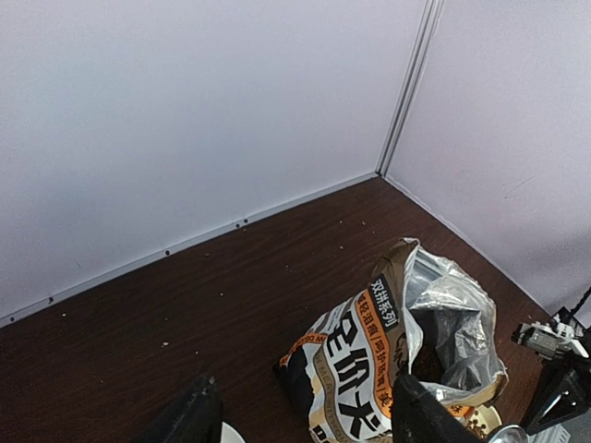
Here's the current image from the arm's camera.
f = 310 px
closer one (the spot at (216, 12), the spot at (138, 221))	the spot at (216, 12)
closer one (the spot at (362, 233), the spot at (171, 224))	the spot at (171, 224)
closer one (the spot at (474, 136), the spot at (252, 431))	the spot at (252, 431)
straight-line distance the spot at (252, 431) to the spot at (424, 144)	830 millimeters
